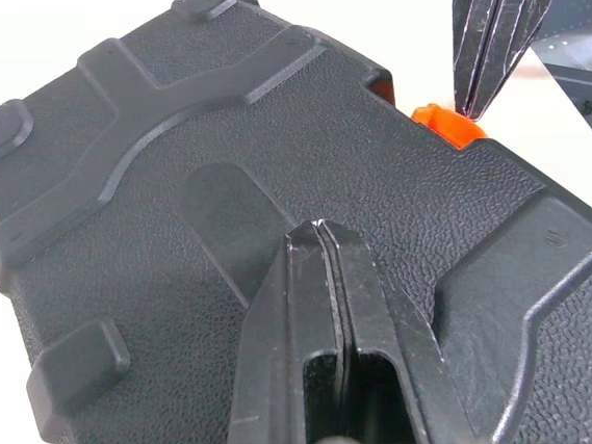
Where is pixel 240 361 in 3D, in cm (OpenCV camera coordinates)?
(-0.8, 2.1, 6.1)

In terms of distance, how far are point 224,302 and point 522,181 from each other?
80 millimetres

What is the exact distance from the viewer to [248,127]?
0.133 metres

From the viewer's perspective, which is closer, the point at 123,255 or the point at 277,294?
the point at 277,294

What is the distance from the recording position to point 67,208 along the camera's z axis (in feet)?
0.415

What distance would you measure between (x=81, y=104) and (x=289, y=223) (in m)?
0.107

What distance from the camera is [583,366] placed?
0.277 feet

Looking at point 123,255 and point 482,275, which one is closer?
point 482,275

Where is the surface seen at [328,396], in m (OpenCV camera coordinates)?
(0.005, 0.026, 0.061)

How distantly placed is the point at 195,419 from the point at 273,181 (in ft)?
0.213

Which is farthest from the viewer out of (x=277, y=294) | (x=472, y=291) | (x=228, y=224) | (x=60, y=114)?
(x=60, y=114)

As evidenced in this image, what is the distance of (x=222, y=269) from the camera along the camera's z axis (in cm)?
10.7

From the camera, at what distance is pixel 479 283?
91 millimetres

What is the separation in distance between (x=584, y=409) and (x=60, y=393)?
113mm

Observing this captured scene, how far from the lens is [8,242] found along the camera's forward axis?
0.124 metres

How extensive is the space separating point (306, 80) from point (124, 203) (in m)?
0.069

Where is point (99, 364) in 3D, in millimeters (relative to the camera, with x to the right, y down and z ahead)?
(-47, 34, 98)

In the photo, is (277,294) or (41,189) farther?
(41,189)

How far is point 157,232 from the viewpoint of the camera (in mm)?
117

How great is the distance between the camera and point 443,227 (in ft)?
0.341

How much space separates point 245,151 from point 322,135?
2.5cm

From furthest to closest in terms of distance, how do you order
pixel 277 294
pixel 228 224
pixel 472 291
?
1. pixel 228 224
2. pixel 472 291
3. pixel 277 294

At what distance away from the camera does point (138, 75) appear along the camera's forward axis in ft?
0.536
